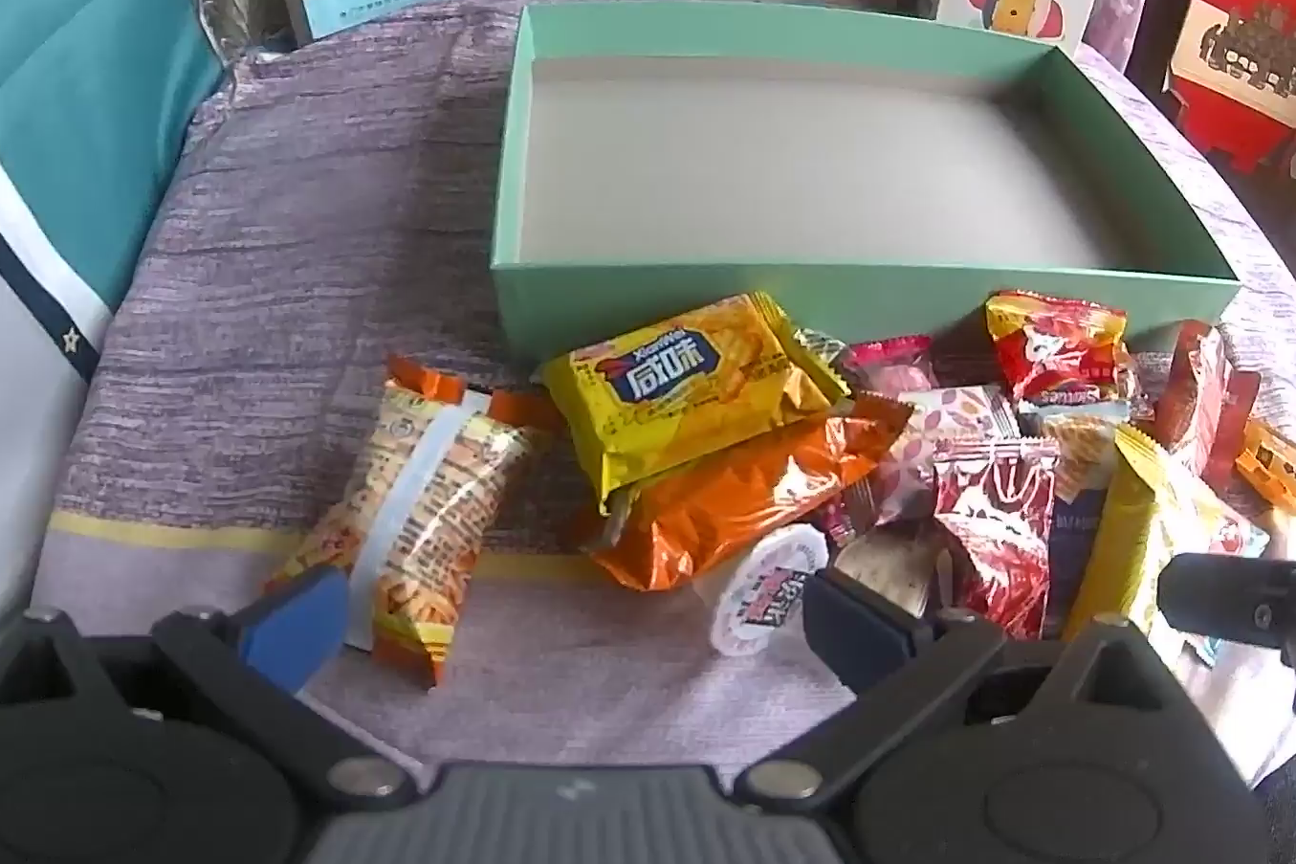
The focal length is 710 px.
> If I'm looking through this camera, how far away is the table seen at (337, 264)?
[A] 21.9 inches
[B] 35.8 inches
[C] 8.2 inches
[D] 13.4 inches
D
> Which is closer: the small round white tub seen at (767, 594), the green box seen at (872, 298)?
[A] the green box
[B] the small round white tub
B
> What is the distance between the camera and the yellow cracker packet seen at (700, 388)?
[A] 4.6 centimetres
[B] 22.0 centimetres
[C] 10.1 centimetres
B
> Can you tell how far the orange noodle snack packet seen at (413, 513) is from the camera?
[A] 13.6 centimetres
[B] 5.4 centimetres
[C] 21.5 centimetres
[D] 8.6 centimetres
C
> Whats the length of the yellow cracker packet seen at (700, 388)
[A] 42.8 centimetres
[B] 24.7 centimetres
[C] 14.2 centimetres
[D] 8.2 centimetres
D
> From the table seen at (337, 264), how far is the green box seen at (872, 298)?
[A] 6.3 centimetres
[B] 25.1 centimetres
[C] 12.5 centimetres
B
